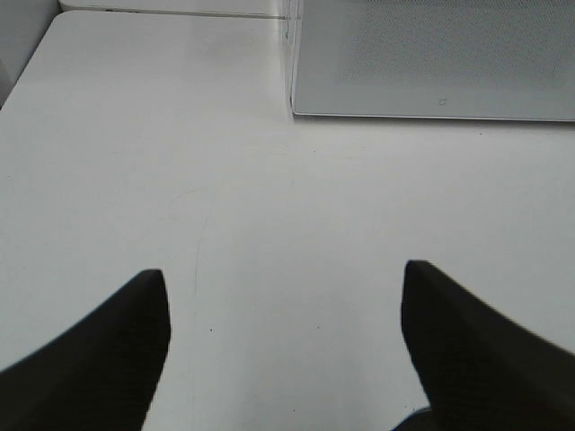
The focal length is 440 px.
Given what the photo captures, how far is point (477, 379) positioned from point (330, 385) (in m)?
0.258

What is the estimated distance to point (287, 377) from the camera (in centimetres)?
32.1

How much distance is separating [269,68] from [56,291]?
36.7 cm

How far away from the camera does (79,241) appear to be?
1.289 ft

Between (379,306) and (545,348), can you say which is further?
(379,306)

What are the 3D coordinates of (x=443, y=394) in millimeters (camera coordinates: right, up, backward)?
(35, -44, -98)

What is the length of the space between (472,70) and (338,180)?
175mm

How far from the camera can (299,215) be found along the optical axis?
0.420 meters

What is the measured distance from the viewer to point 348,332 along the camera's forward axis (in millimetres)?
345

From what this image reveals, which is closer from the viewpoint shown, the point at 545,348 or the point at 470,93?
the point at 545,348

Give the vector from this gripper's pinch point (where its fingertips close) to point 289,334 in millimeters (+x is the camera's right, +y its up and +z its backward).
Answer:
(3, -75, -222)

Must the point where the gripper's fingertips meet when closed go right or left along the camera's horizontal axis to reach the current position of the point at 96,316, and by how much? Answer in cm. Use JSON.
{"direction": "left", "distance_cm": 3.9}

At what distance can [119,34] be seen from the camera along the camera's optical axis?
2.053ft

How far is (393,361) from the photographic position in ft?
1.090

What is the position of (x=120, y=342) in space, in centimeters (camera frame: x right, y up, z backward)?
(-3.3, -3.0, -9.0)

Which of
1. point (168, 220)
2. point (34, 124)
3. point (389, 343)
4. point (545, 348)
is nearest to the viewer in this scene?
point (545, 348)

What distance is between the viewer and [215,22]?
25.68 inches

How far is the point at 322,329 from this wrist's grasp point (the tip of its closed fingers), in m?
0.238

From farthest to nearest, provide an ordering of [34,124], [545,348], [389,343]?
[34,124] > [389,343] > [545,348]

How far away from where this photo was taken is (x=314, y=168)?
1.521ft

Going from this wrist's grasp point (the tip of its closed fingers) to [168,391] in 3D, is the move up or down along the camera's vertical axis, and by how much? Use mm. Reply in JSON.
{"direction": "down", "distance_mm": 106}

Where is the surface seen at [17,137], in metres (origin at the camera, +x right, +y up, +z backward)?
(-0.288, 0.062, -0.481)

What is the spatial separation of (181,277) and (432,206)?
0.797ft

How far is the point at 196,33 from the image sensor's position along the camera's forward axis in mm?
633

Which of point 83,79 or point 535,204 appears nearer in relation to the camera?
point 535,204

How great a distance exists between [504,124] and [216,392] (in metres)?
0.421

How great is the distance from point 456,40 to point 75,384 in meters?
0.446
